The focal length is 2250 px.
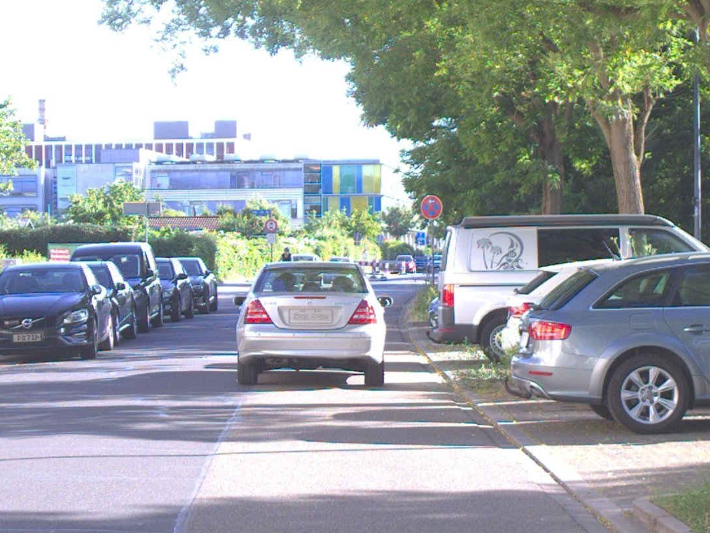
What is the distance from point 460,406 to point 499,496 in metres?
8.34

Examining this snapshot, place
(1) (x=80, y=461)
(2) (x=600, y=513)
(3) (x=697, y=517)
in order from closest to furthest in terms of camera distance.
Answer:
(3) (x=697, y=517) → (2) (x=600, y=513) → (1) (x=80, y=461)

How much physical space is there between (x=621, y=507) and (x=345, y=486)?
72.3 inches

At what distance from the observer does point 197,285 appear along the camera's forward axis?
5151 centimetres

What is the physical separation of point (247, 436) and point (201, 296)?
33604 millimetres

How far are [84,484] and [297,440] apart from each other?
3.95 meters

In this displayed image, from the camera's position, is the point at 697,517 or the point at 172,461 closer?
the point at 697,517

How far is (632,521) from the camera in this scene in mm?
12677

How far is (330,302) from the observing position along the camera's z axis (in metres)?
24.5

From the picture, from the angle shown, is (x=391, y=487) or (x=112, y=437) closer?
(x=391, y=487)

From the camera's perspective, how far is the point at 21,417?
20192mm

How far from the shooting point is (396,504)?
13416mm

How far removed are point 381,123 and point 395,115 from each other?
593 mm

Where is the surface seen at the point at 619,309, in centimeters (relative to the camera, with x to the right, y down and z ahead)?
(219, 35, 1869)

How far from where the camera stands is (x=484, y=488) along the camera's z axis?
47.3 feet

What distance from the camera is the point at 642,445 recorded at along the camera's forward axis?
1775 centimetres

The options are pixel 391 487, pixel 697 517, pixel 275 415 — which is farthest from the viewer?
pixel 275 415

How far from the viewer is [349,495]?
45.2 ft

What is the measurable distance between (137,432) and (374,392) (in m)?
5.92

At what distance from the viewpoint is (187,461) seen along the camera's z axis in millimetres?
16002

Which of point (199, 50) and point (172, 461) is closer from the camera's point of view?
point (172, 461)

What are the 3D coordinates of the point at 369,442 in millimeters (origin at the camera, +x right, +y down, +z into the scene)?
(115, 1378, 17699)

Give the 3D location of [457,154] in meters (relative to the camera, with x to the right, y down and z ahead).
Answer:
(2.96, -3.19, 64.74)
